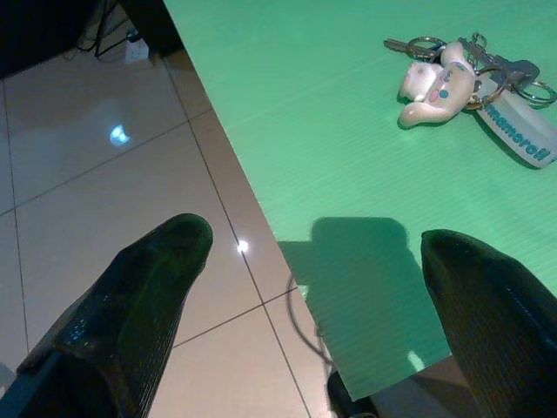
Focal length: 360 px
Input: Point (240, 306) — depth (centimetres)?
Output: 72.4 cm
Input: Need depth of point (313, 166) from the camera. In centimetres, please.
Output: 18.7 cm
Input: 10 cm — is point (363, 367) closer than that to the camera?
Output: No
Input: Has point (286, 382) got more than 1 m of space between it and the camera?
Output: No
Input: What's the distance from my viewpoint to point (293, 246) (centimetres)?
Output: 17.2 cm
